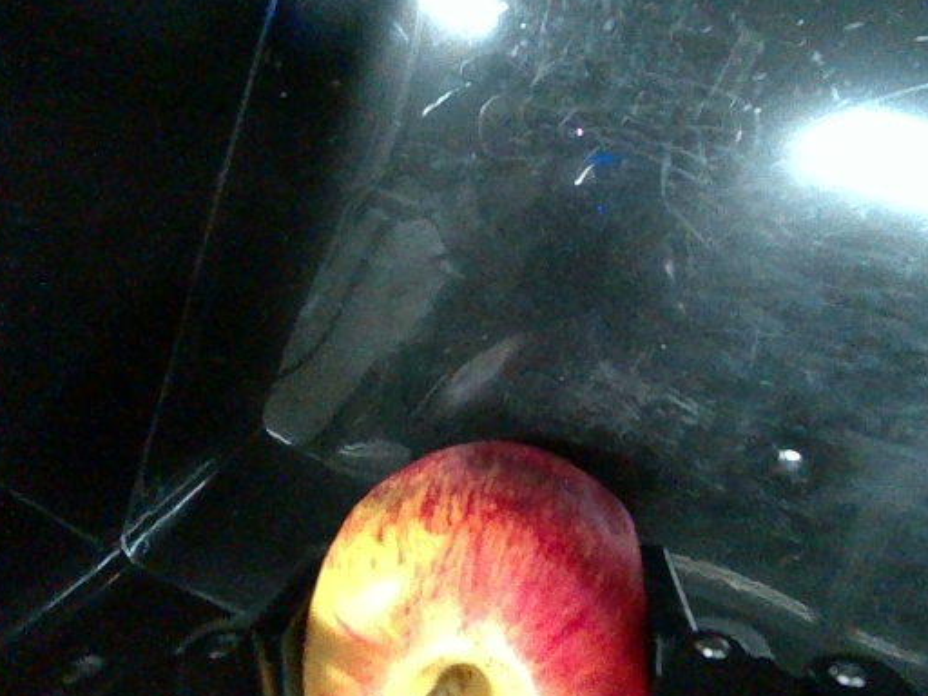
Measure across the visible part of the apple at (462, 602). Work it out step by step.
Real size ≈ 6.1 cm
Edges: (312, 602), (644, 602)
Size in pixels = 644 − 312 = 332 px
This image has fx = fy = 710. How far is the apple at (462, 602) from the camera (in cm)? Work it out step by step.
Distance = focal length × real size / size in pixels = 710 × 6.1 / 332 = 13.0 cm
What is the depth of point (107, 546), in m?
0.194
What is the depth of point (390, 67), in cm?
15.3
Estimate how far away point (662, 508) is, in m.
0.173
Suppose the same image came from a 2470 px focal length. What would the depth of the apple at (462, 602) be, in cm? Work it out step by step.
Distance = focal length × real size / size in pixels = 2470 × 6.1 / 332 = 45.4 cm
